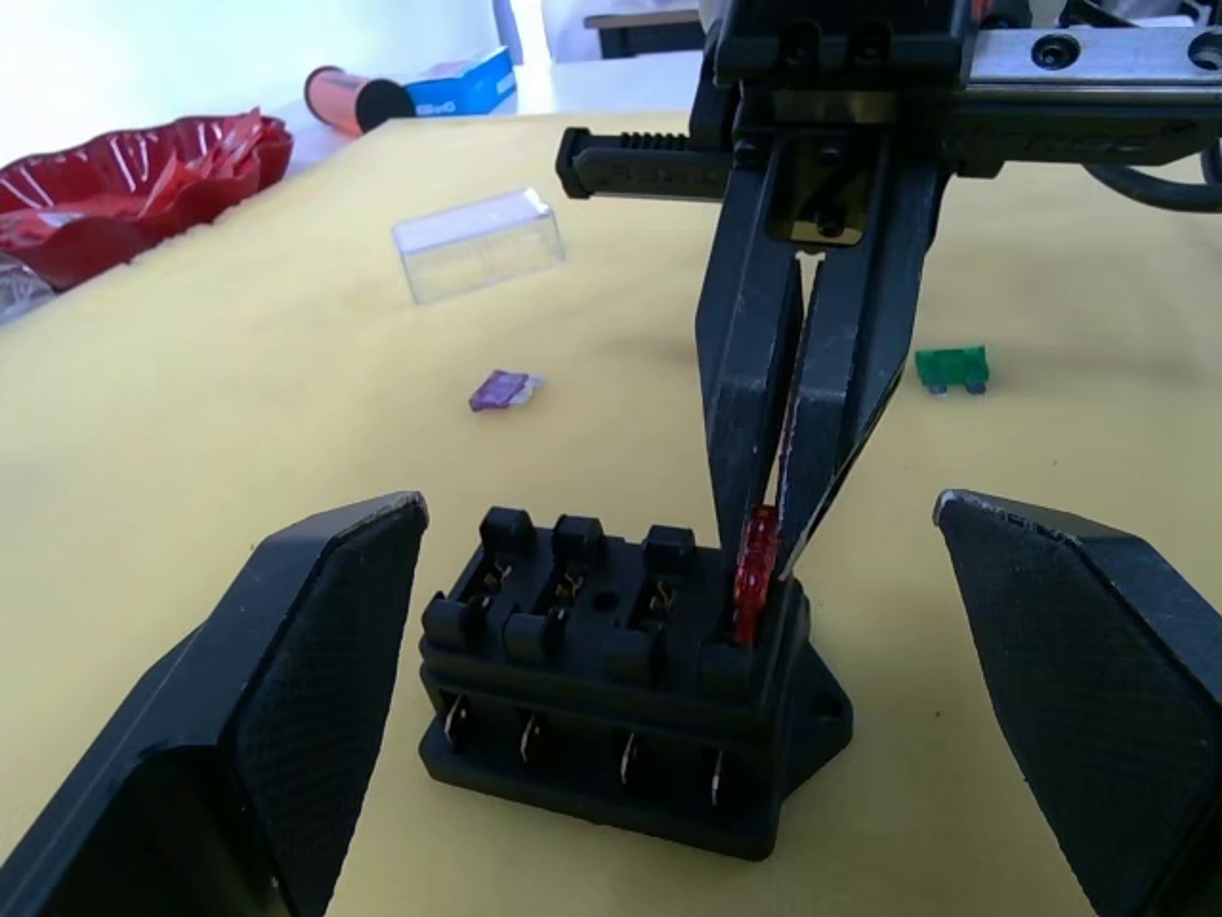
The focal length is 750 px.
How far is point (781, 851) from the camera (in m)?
0.120
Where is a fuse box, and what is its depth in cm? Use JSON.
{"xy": [623, 671], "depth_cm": 11.9}
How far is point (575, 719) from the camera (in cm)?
12.6
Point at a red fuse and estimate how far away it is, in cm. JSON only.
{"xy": [757, 556], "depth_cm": 12.0}
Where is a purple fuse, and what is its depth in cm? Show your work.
Pixel: (503, 390)
Opposite edges: (475, 392), (539, 386)
Size in pixels = sqrt((539 - 475)^2 + (392 - 386)^2) = 64 px
Real size ≈ 2.1 cm
Depth = focal length * real size / size in pixels = 750 * 2.1 / 64 = 24.6 cm
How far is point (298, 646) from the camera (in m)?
0.064
